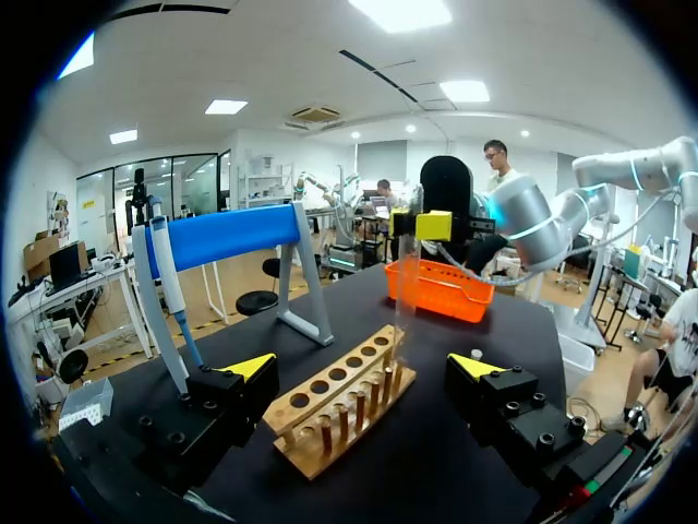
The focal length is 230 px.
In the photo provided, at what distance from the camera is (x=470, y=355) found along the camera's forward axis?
1.348 feet

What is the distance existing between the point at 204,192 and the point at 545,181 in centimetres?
787.4

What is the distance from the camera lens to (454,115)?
294.6cm

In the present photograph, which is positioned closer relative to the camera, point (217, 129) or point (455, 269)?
point (455, 269)

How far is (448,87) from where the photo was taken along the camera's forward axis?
211.9 centimetres

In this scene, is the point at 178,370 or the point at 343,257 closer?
the point at 178,370

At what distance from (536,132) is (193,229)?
473.7 centimetres

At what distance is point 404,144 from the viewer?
5230 millimetres

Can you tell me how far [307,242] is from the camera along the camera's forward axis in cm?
40.7

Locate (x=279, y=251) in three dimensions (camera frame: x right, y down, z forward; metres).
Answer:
(-1.285, -0.348, 3.533)

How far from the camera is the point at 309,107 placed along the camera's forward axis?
3.154 meters

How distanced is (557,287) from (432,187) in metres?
3.799

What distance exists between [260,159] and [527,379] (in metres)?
5.081

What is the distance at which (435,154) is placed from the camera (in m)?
4.856

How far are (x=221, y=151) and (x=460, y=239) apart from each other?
5.930m

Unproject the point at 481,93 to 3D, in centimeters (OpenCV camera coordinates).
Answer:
(159.0, -236.7, 203.5)

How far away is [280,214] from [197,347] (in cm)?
33.2

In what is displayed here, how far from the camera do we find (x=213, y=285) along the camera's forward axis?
8.338 ft

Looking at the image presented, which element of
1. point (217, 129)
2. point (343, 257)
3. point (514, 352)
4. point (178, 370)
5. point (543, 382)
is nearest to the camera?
point (178, 370)

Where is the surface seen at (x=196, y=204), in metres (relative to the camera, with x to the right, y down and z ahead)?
(-3.966, -1.668, 4.417)

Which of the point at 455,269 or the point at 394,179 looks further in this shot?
the point at 394,179

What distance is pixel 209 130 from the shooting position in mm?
3309

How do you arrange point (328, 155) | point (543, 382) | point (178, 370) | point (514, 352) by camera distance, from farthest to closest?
point (328, 155) → point (514, 352) → point (543, 382) → point (178, 370)
